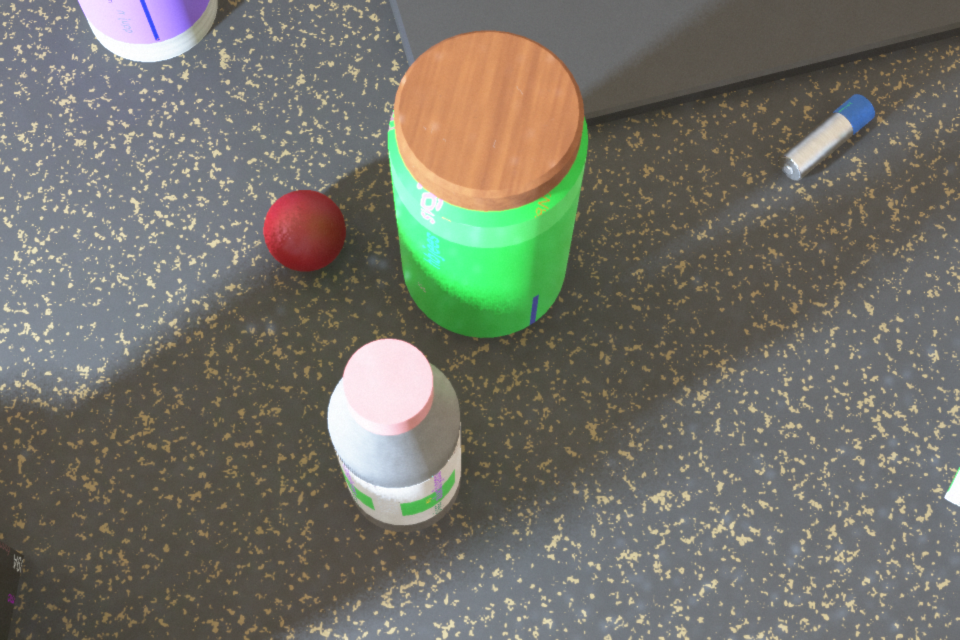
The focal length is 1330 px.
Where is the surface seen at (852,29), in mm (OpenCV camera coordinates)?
(178, -138, 634)

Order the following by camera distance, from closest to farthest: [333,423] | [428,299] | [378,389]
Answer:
1. [378,389]
2. [333,423]
3. [428,299]

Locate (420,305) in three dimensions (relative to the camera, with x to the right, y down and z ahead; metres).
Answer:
(-0.026, -0.006, 0.583)

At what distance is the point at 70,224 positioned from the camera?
1.993 feet

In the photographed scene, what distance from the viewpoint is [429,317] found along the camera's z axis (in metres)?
0.586

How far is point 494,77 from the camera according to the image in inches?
18.68

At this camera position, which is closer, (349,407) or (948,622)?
(349,407)

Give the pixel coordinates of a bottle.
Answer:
(397,436)

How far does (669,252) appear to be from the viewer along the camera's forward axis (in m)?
0.605

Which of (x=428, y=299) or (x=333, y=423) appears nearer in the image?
(x=333, y=423)

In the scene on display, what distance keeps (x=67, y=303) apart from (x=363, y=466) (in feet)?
0.647

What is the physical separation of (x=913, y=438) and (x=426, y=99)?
26.5 cm

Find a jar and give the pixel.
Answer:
[486,180]

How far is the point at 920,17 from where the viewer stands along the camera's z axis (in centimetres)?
63.7

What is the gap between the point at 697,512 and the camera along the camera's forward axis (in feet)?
1.848

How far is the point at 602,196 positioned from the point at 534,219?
14.3 centimetres

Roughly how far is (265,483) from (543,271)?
150mm

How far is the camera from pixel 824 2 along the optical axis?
0.639 m

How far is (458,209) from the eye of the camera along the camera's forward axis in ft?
1.555
